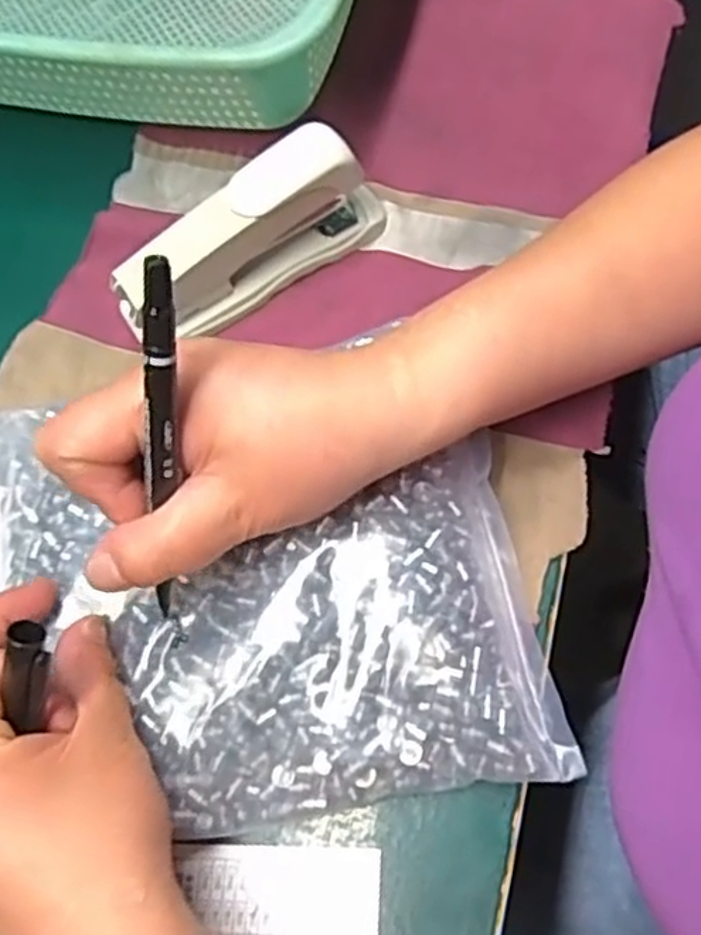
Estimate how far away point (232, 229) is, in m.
0.353
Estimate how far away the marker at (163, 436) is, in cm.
25.8
